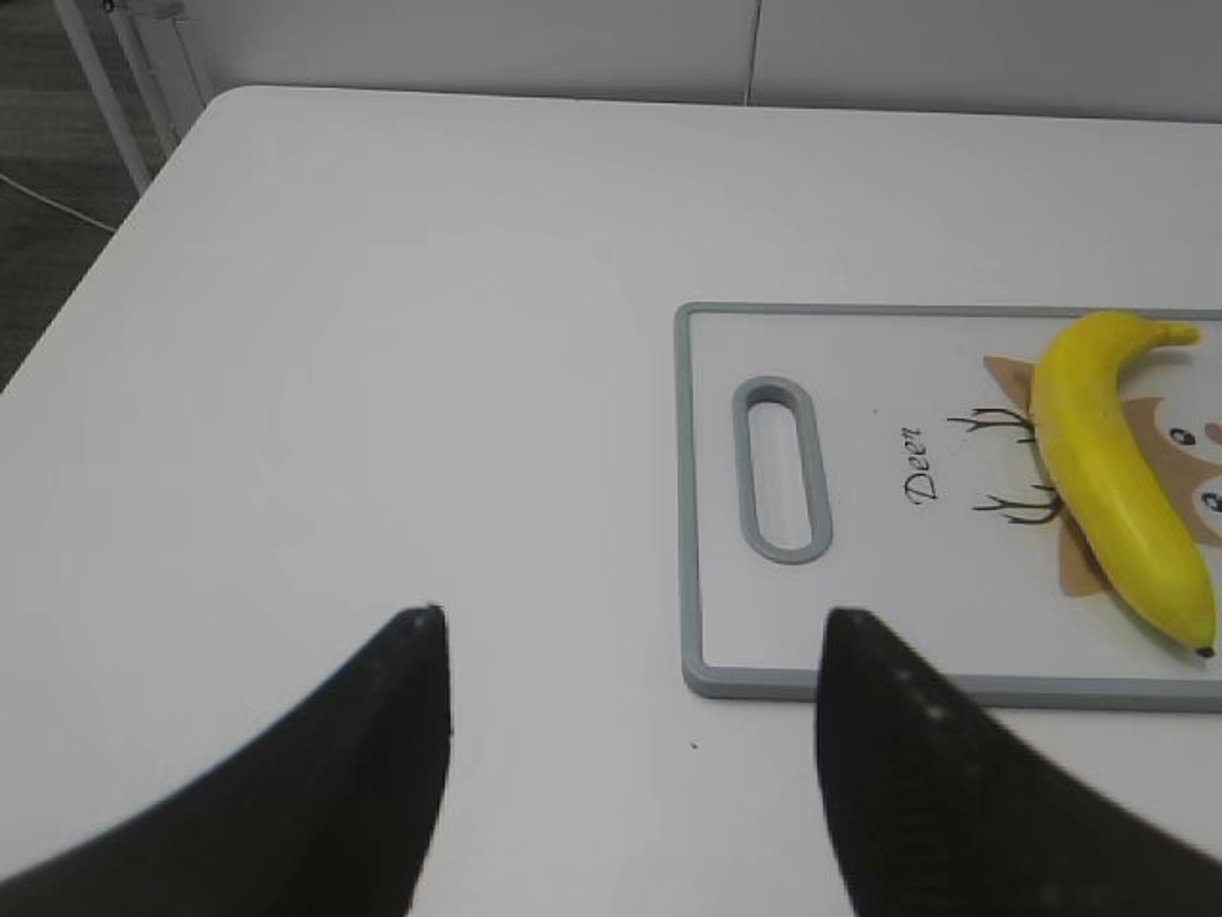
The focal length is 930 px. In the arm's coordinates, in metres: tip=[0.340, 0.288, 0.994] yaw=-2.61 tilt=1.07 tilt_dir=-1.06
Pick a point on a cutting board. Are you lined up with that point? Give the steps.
Cutting board: pixel (707, 497)
Going straight down, the gripper lands: below the image
Offset right in the image ≈ 0.050 m
Offset up in the image ≈ 0.205 m
Image right, in the arm's axes = (cos(yaw), sin(yaw)) = (cos(-2.61), sin(-2.61)) = (-0.862, -0.507)
Image up, in the arm's axes = (-sin(yaw), cos(yaw)) = (0.507, -0.862)
Move = offset right × image right + offset up × image up = 0.050 × (-0.862, -0.507) + 0.205 × (0.507, -0.862) = (0.061, -0.202) m
Goal = tip + move = (0.340, 0.288) + (0.061, -0.202) = (0.401, 0.086) m
Length of the move = √(0.061² + (-0.202)²) = 0.211 m
Lined up (within 0.02 m)? 0.211 ≥ 0.02, so no
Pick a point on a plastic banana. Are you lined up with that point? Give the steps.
Plastic banana: pixel (1127, 480)
Going straight down, the gripper lands: below the image
Offset right in the image ≈ 0.219 m
Offset up in the image ≈ 0.189 m
Image right, in the arm's axes = (cos(yaw), sin(yaw)) = (cos(-2.61), sin(-2.61)) = (-0.862, -0.507)
Image up, in the arm's axes = (-sin(yaw), cos(yaw)) = (0.507, -0.862)
Move = offset right × image right + offset up × image up = 0.219 × (-0.862, -0.507) + 0.189 × (0.507, -0.862) = (-0.093, -0.274) m
Goal = tip + move = (0.340, 0.288) + (-0.093, -0.274) = (0.247, 0.014) m
Length of the move = √((-0.093)² + (-0.274)²) = 0.289 m
Lined up (within 0.02 m)? 0.289 ≥ 0.02, so no
